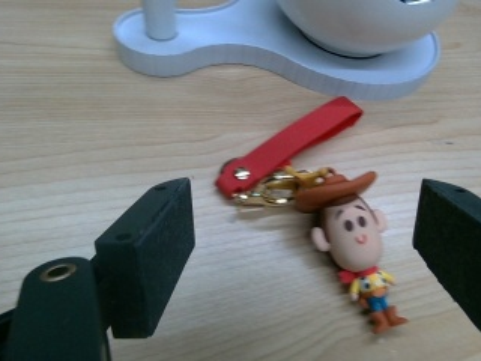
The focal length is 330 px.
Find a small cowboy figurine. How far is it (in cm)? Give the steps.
Location: (347, 236)
Endpoints: (331, 175), (362, 305)
Apparent size = √((362 − 331)² + (305 − 175)²) = 134 px
Actual size ≈ 6.0 cm
Depth = focal length × actual size ÷ apparent size = 330 × 6.0 ÷ 134 = 14.8 cm
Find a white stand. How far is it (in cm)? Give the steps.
Location: (241, 32)
Endpoints: (115, 26), (434, 63)
Apparent size = √((434 − 115)² + (63 − 26)²) = 321 px
Actual size ≈ 23.2 cm
Depth = focal length × actual size ÷ apparent size = 330 × 23.2 ÷ 321 = 23.9 cm
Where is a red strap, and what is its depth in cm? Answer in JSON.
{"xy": [335, 116], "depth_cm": 19.5}
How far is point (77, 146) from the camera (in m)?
0.168
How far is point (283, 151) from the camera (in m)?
0.177
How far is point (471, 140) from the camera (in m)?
0.227
